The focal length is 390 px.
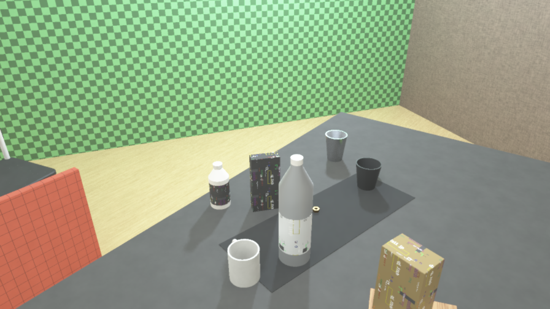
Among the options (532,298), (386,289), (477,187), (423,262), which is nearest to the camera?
(423,262)

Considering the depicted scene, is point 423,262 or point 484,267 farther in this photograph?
point 484,267

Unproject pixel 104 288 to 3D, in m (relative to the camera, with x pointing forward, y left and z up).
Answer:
(0.988, 0.432, -0.340)

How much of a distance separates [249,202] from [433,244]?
1.934 ft

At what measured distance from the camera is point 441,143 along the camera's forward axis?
68.42 inches

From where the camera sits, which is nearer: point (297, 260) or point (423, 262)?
point (423, 262)

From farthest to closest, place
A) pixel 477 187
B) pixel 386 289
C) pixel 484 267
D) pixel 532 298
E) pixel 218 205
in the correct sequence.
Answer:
pixel 477 187
pixel 218 205
pixel 484 267
pixel 532 298
pixel 386 289

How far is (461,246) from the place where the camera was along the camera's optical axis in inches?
44.33

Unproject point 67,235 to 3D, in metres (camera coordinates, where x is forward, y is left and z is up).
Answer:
(2.011, 1.072, -0.416)

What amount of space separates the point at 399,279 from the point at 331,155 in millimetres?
853

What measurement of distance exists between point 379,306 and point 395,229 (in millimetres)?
414

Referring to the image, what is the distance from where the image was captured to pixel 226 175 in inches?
49.64

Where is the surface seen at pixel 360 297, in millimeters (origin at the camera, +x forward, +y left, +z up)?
(961, -209, -353)

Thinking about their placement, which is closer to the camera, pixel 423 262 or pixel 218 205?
pixel 423 262

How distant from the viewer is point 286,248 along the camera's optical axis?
103.2 cm

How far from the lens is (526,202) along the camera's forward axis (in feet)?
4.354

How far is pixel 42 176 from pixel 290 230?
1.772 m

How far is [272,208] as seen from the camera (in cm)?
128.9

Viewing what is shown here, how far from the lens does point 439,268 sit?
0.731 m

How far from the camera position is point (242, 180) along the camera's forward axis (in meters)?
1.456

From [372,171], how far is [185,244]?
26.04 inches

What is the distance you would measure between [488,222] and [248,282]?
0.785 meters

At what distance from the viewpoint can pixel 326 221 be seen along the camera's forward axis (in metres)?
1.232
